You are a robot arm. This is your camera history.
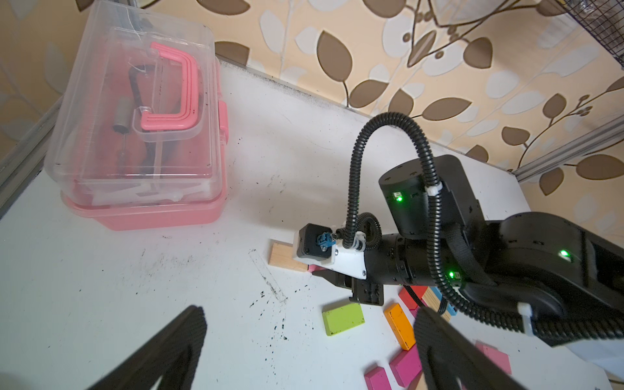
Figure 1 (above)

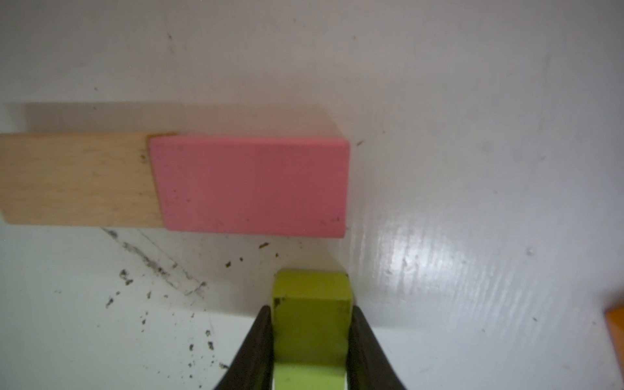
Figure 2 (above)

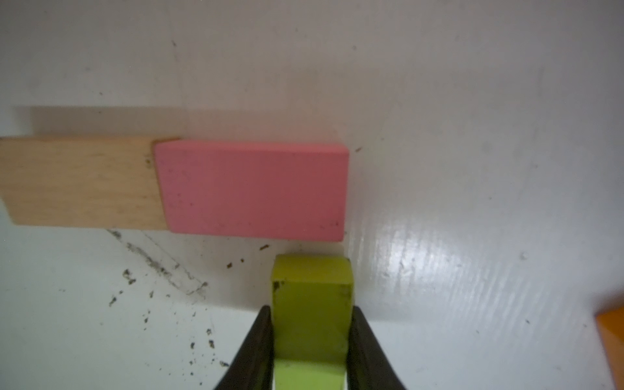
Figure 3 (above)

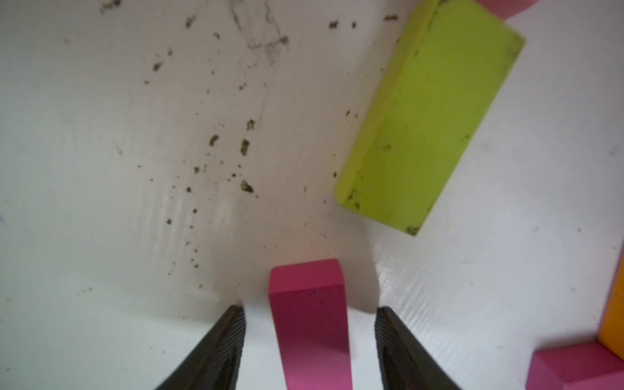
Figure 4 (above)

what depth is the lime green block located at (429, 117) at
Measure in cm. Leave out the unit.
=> 6.3
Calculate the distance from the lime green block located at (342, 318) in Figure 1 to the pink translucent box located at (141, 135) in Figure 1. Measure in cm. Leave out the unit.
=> 33.5
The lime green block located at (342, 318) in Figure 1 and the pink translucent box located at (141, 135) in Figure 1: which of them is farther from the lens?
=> lime green block
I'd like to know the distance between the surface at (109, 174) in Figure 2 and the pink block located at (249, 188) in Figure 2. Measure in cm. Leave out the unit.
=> 4.5
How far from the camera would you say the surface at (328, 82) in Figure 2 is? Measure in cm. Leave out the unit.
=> 6.9
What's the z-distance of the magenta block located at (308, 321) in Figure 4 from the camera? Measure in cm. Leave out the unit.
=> 7.9
